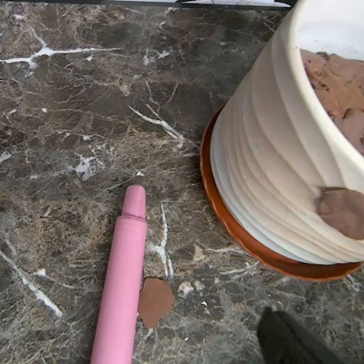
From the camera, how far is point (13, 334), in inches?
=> 9.4in.
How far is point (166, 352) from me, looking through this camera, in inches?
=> 11.0in.
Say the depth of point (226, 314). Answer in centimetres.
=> 31.0cm.
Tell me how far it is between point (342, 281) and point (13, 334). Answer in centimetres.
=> 34.3cm.
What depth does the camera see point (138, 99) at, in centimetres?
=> 36.1cm.
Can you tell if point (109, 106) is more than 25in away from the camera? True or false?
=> False.
